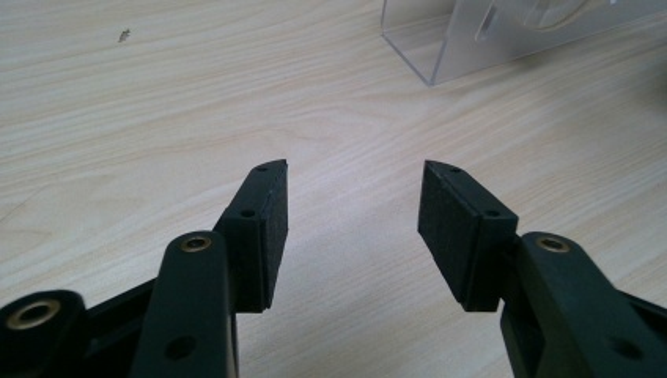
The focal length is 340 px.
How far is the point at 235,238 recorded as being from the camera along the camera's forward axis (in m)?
0.078

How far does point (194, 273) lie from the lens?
0.064m

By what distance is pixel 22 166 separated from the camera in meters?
0.177

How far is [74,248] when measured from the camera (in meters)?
0.154

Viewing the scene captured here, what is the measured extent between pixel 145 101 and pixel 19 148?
68 millimetres

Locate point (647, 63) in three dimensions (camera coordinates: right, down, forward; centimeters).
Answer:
(22.9, -9.2, 24.8)

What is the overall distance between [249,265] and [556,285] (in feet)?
0.205

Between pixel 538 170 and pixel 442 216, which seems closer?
pixel 442 216

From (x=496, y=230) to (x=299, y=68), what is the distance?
0.608 feet

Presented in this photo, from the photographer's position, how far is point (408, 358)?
0.135m

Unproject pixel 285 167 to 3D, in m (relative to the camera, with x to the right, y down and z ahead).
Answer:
(-0.016, -0.007, 0.112)

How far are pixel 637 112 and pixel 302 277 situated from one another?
0.781 feet

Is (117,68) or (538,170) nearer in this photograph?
(538,170)

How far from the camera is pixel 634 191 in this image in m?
0.185

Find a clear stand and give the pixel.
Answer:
(472, 40)

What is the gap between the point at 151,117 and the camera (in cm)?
19.9

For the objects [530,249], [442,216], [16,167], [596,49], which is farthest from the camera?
[596,49]

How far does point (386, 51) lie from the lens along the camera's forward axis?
241 millimetres
